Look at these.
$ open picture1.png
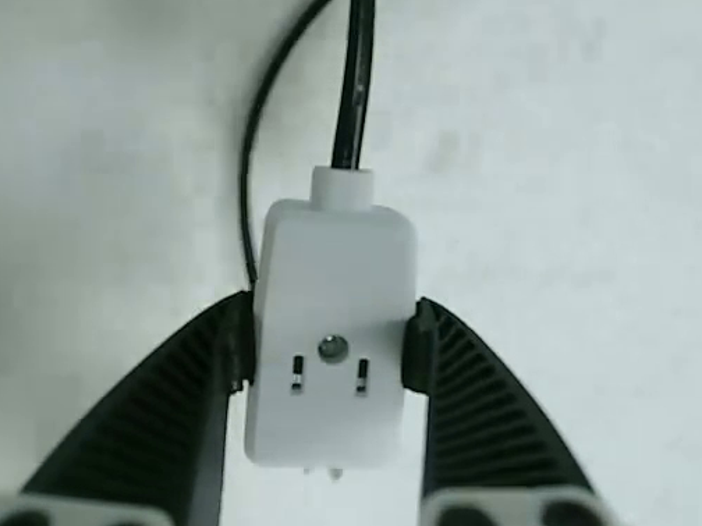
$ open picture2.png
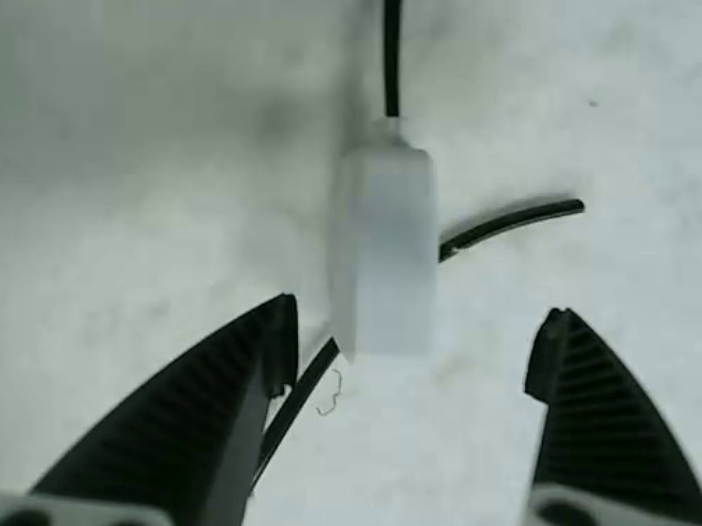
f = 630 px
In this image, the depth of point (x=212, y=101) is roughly 0.150 metres.
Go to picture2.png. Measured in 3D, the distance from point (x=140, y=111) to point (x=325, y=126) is 0.045 metres.
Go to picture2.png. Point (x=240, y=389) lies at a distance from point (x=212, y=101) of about 0.079 metres.
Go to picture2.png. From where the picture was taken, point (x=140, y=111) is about 0.147 metres away.
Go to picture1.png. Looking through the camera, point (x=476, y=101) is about 0.185 metres away.
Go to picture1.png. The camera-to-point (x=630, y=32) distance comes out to 0.184 metres.
